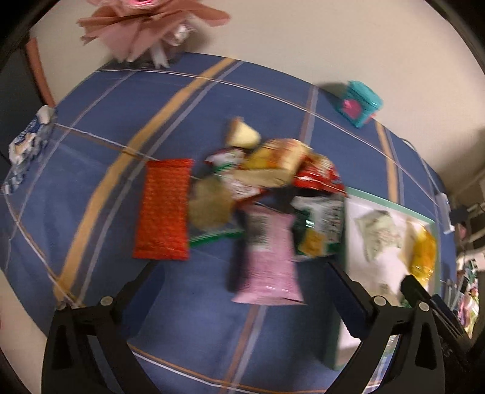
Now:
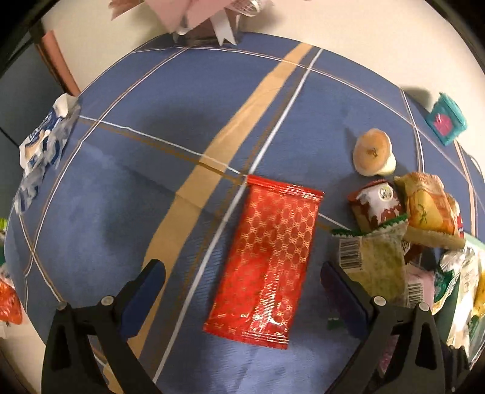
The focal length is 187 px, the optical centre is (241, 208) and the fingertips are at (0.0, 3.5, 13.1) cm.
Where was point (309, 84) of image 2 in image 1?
[210, 93]
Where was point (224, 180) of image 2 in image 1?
[135, 160]
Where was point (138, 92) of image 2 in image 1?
[96, 107]
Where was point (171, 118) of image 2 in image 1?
[112, 125]
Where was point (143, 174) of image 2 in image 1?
[92, 161]
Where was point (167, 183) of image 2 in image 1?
[104, 165]
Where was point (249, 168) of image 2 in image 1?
[151, 151]
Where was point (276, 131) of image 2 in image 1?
[172, 128]
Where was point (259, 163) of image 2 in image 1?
[157, 148]
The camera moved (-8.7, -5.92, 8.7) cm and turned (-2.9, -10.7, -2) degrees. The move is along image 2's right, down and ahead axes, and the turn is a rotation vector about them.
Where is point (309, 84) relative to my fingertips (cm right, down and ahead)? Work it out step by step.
Same point in image 1: (210, 93)
Lens distortion: too large to triangulate
Estimated depth ≈ 19.8 cm
Right of the camera ≈ 9.0 cm
Down from the camera ≈ -16.6 cm
From the fingertips = (right, down, depth) − fingertips = (9.0, -16.6, 19.8) − (0.0, 3.5, 13.1) = (9.0, -20.1, 6.7) cm
Between the fingers? no
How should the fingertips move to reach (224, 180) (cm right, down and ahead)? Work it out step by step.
Same point in image 1: (135, 160)
Lens distortion: too large to triangulate
Estimated depth ≈ 15.0 cm
Right of the camera = (x − centre x) × depth / focal length = (224 − 241) × 15.0 / 187 = -1.4 cm
Down from the camera = (y − centre y) × depth / focal length = (180 − 208) × 15.0 / 187 = -2.2 cm
From the fingertips = (right, down, depth) − fingertips = (-1.4, -2.2, 15.0) − (0.0, 3.5, 13.1) = (-1.4, -5.7, 1.9) cm
Between the fingers? no
